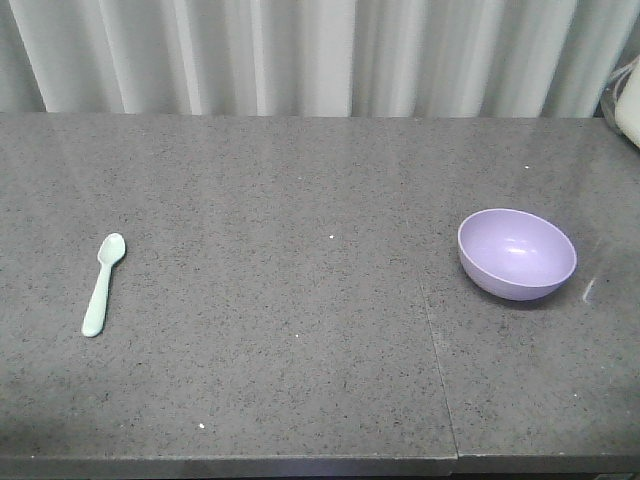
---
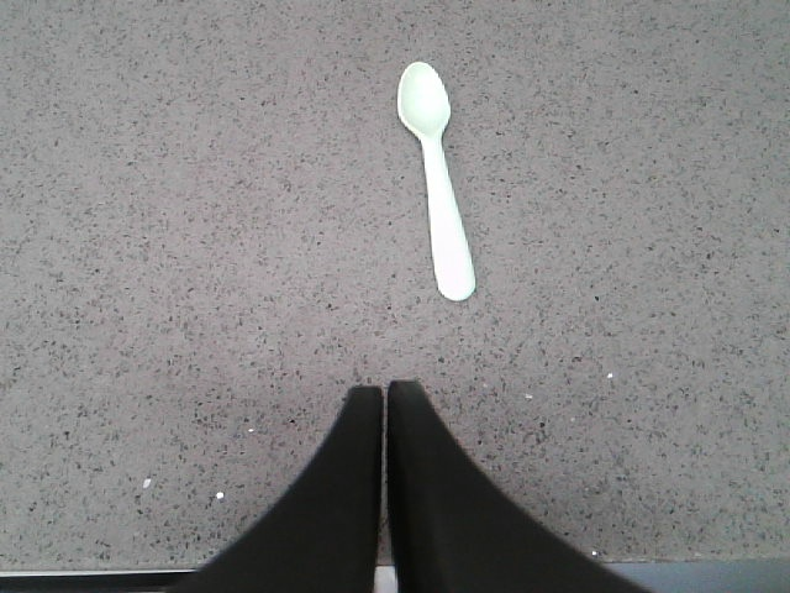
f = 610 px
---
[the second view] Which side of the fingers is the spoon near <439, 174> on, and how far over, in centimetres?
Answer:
Compared with the fingertips, the spoon near <439, 174> sits off to the side by 3.7 cm to the right.
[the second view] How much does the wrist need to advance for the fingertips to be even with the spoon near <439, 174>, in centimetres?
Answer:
Along the gripper's pointing direction, the spoon near <439, 174> lies ahead of the fingertips by 25.3 cm.
